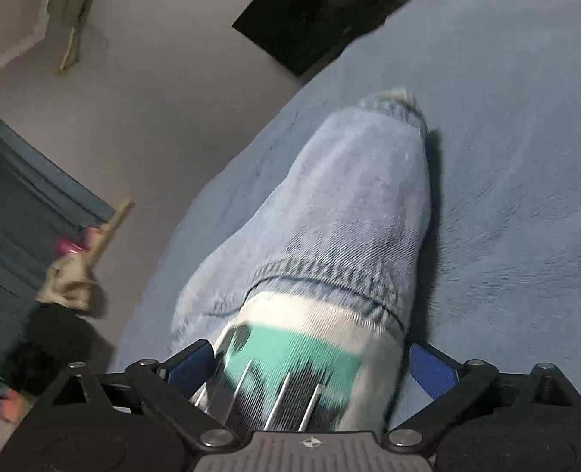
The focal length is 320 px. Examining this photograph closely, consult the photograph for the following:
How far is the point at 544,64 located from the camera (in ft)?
0.706

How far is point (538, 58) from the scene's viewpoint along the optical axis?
0.226 metres

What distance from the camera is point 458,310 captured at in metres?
0.189

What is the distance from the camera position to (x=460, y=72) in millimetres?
328

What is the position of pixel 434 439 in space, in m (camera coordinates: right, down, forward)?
(0.029, 0.041, 0.050)

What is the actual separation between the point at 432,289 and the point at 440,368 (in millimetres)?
135

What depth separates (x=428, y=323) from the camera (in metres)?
0.204

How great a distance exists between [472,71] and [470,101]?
6.6cm

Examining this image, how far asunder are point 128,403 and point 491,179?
10.88 inches

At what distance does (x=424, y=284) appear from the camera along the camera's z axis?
0.733ft

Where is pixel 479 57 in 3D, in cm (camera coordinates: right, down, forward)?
(23.6, -23.8, 31.0)

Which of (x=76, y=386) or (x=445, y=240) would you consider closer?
(x=76, y=386)

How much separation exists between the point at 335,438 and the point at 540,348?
156mm

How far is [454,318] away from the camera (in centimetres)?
18.9

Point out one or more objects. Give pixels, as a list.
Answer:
- teal curtain (8, 226)
- jacket (353, 208)
- dark screen (318, 14)

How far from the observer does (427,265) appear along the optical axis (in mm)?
230

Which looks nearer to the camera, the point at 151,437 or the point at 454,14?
the point at 151,437
